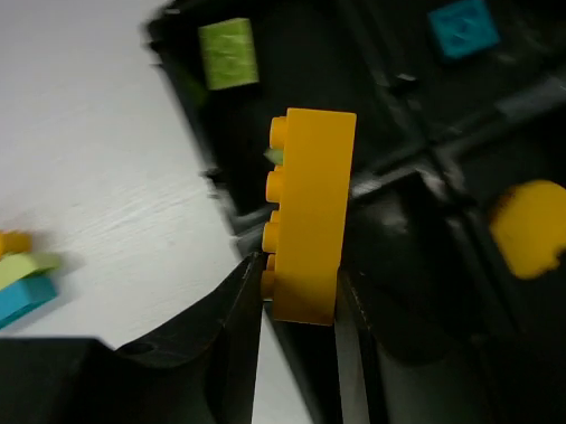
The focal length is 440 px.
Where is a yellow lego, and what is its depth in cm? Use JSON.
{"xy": [309, 187], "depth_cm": 12.8}
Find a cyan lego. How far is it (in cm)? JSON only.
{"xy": [463, 25], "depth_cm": 28.9}
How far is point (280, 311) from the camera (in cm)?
13.4
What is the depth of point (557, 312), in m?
0.29
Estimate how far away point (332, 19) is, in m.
0.32
